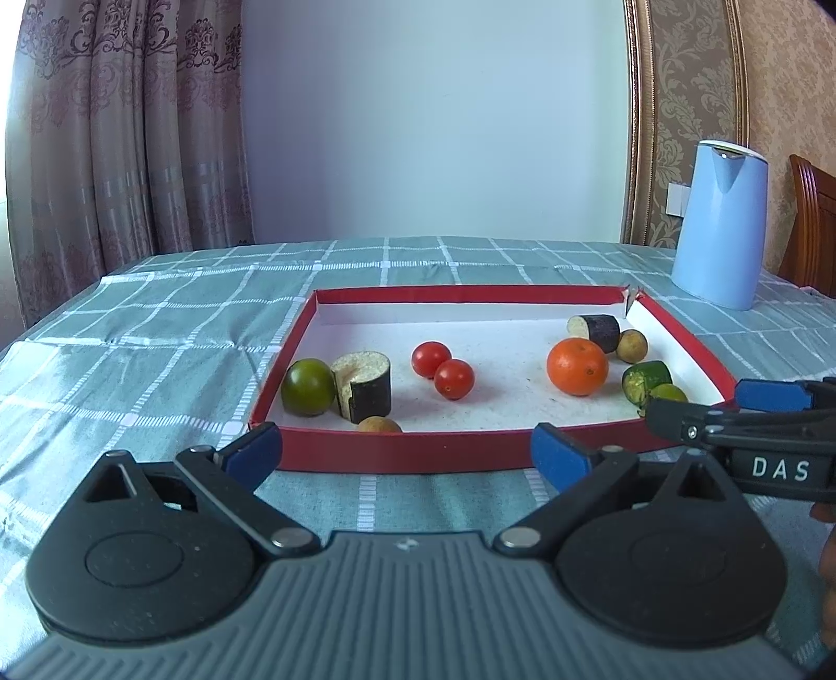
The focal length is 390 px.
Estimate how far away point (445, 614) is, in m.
0.044
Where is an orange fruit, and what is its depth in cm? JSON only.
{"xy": [576, 364], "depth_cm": 24.9}
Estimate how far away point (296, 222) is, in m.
1.278
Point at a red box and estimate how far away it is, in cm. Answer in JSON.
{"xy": [503, 329], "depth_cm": 34.9}
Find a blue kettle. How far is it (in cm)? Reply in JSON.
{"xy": [718, 260], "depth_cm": 41.2}
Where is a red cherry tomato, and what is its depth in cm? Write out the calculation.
Pixel: (454, 378)
Edges: (440, 393), (468, 364)
Size in pixels = sqrt((468 - 440)**2 + (393 - 364)**2) = 40 px
Physical size ~ 2.7 cm
Distance = focal length * physical size / size in pixels = 390 * 2.7 / 40 = 26.3 cm
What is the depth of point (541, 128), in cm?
97.2
